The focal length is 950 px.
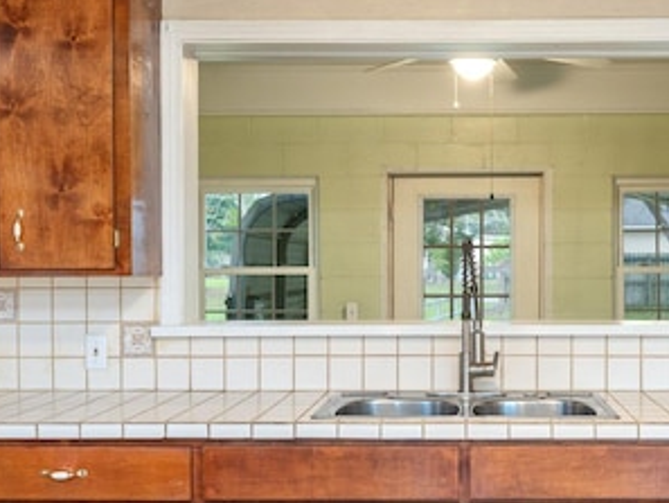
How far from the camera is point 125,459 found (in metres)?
2.28

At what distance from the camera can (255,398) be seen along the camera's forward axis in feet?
8.62

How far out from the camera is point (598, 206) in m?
5.02

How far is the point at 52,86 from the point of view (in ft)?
8.42

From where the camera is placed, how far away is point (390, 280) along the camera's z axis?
5.18 m

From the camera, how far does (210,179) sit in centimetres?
538

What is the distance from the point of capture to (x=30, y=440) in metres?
2.32

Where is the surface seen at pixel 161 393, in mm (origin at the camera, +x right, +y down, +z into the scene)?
(-486, 406, 2769)

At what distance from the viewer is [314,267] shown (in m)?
5.23

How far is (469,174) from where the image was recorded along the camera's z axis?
510cm

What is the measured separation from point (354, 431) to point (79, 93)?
113 cm

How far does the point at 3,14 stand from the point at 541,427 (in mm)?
1715

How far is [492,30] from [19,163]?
1.32m

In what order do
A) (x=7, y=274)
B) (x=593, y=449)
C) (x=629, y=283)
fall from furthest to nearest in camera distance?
(x=629, y=283)
(x=7, y=274)
(x=593, y=449)

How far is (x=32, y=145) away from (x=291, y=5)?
81 cm

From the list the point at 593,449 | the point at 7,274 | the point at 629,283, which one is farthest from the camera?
the point at 629,283

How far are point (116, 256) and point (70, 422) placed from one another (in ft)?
1.50

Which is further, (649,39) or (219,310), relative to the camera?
(219,310)

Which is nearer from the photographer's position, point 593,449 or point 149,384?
point 593,449

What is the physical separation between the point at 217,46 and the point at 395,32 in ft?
1.71

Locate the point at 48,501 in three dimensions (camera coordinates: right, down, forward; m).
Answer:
(-0.66, 0.59, 2.29)

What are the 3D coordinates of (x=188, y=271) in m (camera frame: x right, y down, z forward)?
(-0.42, 0.06, 2.87)

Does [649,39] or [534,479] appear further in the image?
[649,39]
